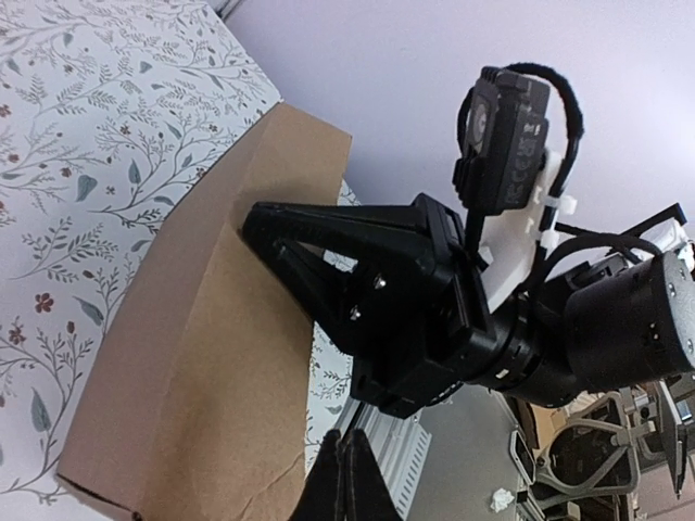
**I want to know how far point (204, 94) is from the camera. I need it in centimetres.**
48

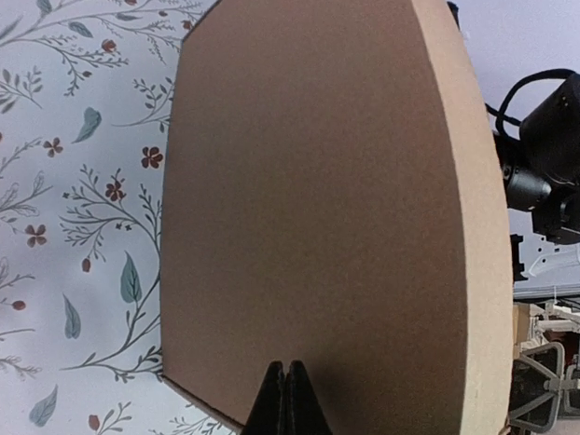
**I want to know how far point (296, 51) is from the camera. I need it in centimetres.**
12

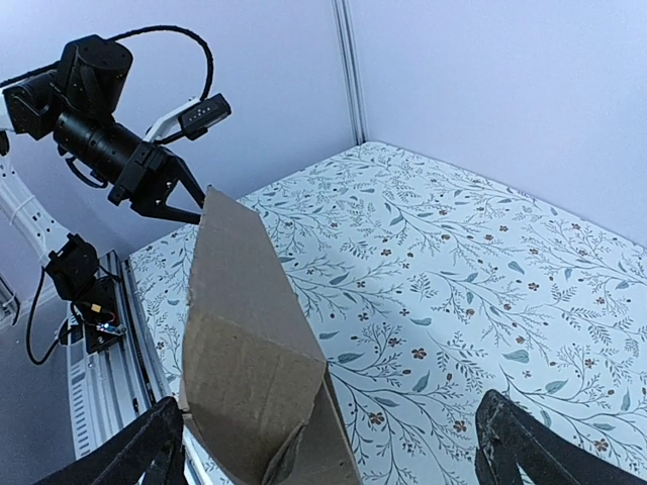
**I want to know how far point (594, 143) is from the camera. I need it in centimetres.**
44

